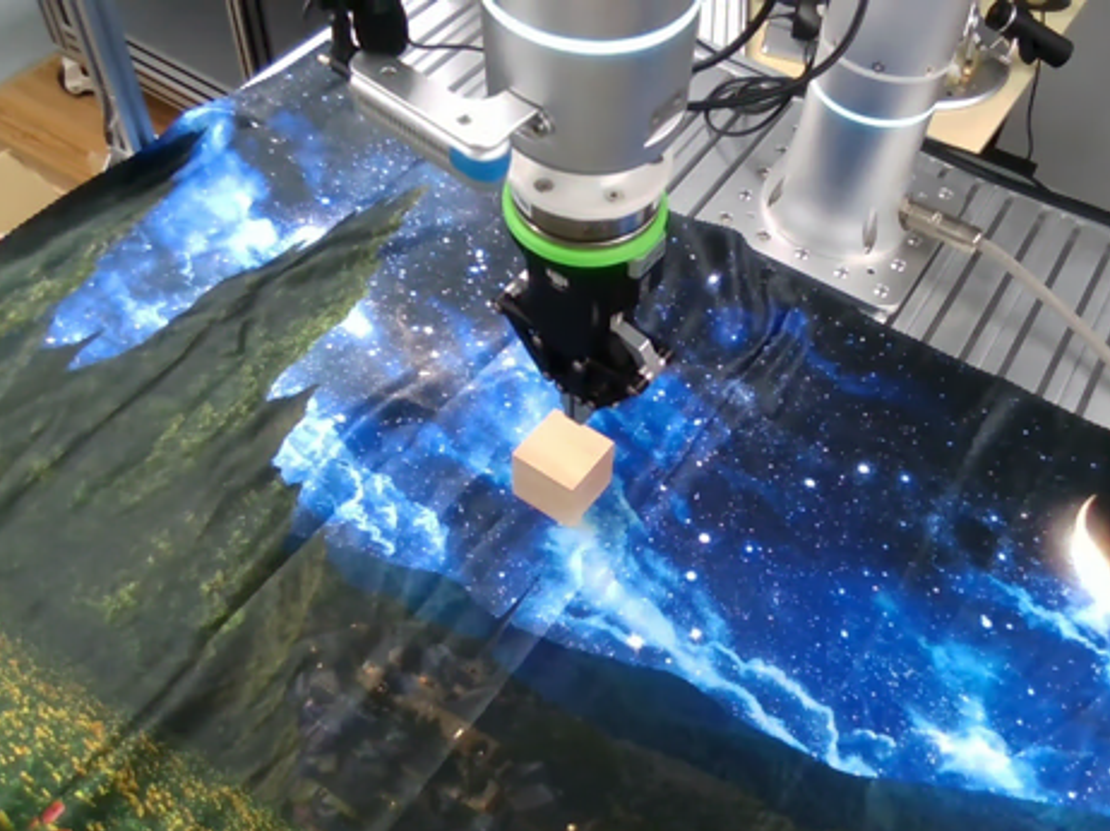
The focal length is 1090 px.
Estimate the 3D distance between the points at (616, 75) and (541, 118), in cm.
4.1
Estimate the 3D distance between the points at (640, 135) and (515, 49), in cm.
6.8
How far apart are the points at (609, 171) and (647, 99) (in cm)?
4.2
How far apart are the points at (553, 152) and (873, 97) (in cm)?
56.9
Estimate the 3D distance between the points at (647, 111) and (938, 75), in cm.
58.3
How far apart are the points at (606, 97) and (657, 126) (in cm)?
3.5
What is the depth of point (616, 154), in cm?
51.0
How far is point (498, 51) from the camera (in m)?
0.484
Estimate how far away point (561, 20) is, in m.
0.449
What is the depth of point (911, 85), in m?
0.985
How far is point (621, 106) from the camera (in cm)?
48.7
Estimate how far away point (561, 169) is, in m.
0.517
